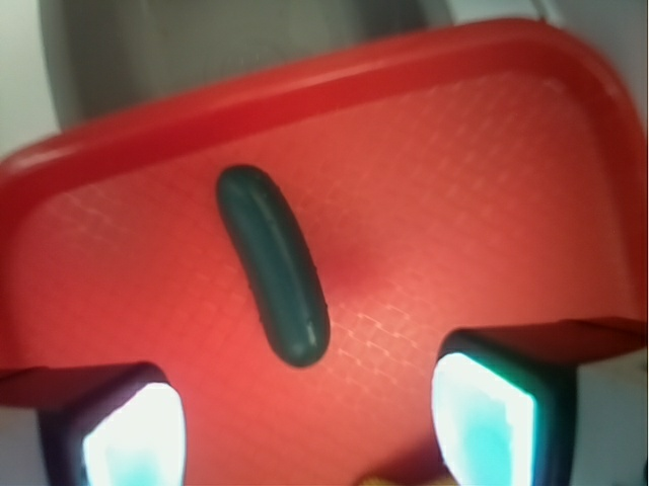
the pickle at (273, 262) distance from viewpoint = 11 cm
lens-to-point (307, 67) distance = 11 cm
distance camera to point (436, 328) = 12 cm
point (339, 439) depth (from camera) = 12 cm
point (395, 145) camera range = 12 cm
point (431, 332) z distance from camera = 12 cm
point (591, 16) camera depth = 11 cm
